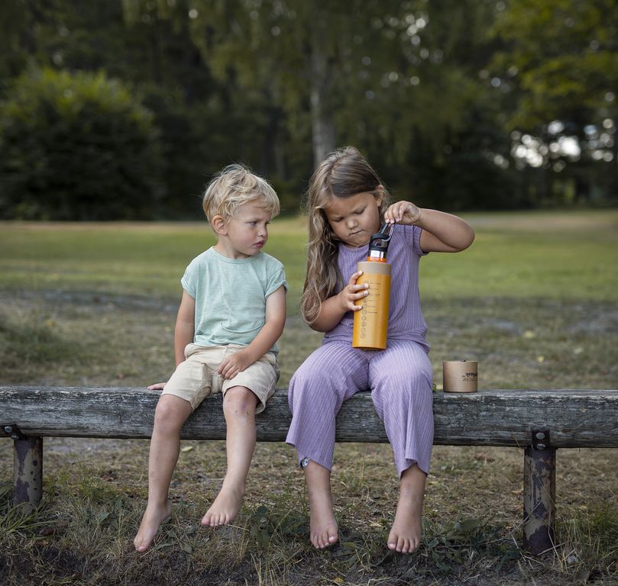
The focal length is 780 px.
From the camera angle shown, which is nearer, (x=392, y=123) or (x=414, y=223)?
(x=414, y=223)

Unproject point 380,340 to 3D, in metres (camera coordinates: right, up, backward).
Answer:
(0.25, -0.17, -2.72)

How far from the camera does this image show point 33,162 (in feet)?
77.8

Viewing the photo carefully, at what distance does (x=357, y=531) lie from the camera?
9.29 ft

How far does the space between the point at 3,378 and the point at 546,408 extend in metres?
3.72

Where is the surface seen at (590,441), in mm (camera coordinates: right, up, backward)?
(930, -490, -2582)

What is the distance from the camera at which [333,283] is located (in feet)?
9.86

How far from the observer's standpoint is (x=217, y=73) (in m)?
21.8

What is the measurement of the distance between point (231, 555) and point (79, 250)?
12.9 meters

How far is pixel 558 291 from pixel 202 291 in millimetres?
7813

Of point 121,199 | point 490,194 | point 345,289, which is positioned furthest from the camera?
point 490,194

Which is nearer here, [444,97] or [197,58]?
[444,97]

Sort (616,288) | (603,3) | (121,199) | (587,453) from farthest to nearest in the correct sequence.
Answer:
(121,199) > (603,3) > (616,288) > (587,453)

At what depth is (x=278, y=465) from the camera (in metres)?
3.75

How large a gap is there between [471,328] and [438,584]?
15.9 ft

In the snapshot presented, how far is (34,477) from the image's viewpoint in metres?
2.86

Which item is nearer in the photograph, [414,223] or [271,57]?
[414,223]

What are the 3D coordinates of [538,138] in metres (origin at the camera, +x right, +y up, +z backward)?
(14.97, 10.07, -50.94)

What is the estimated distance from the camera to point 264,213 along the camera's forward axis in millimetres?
2961

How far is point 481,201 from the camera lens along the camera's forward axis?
132 ft

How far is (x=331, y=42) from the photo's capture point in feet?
67.2

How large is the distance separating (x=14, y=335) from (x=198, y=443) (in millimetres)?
2287

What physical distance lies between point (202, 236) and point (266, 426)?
1629 cm
